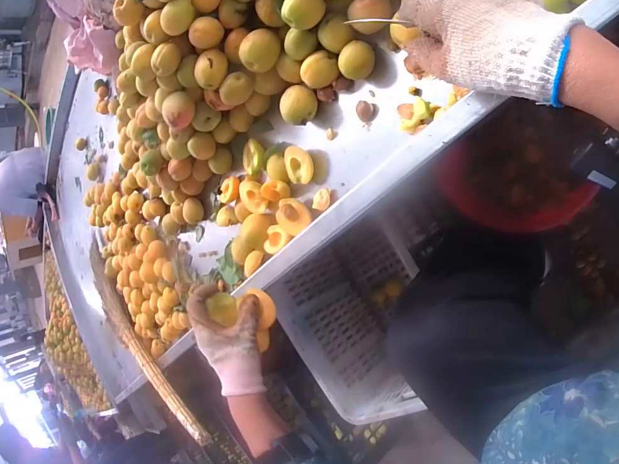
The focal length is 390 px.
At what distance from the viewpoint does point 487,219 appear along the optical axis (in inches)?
21.32

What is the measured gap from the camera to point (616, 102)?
0.517 ft

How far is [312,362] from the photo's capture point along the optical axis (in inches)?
30.73

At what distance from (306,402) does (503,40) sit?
33.06 inches

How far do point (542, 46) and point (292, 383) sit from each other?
2.668 feet

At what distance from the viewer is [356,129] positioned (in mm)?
432

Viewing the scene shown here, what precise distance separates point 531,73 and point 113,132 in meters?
1.044

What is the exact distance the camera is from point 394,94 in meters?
0.388

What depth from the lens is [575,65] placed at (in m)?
0.164

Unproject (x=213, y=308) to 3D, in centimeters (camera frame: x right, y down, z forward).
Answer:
(-12.4, 9.6, 47.5)

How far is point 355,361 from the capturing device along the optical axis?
84.3cm

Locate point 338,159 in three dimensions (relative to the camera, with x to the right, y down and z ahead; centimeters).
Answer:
(3.3, -8.6, 45.9)

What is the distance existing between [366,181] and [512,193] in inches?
11.98

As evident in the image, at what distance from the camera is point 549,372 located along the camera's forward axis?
318 mm

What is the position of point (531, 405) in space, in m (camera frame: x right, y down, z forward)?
(0.161, 0.146, 0.251)

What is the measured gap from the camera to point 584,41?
162mm
